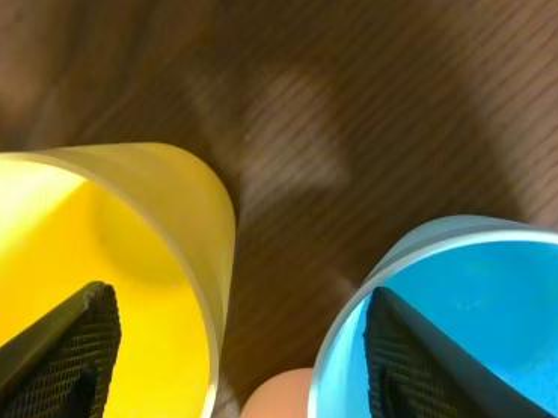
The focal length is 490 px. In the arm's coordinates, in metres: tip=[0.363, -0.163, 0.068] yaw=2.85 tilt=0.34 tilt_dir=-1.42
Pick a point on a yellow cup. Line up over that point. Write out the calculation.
Yellow cup: pixel (23, 225)
Going straight down, the gripper lands at: (269, 218)
Error right in the image ~ -0.068 m
Error up in the image ~ 0.006 m
Image right, in the arm's axes = (cos(yaw), sin(yaw)) = (cos(2.85), sin(2.85)) = (-0.958, 0.287)
Image up, in the arm's axes = (-sin(yaw), cos(yaw)) = (-0.287, -0.958)
Move = error right * image right + error up * image up = -0.068 * (-0.958, 0.287) + 0.006 * (-0.287, -0.958) = (0.063, -0.025) m
Target = tip + move = (0.363, -0.163) + (0.063, -0.025) = (0.426, -0.188) m
Length of the move = sqrt(0.063**2 + (-0.025)**2) = 0.068 m
Lined up to begin with (within 0.02 m)? 0.068 >= 0.02, so no
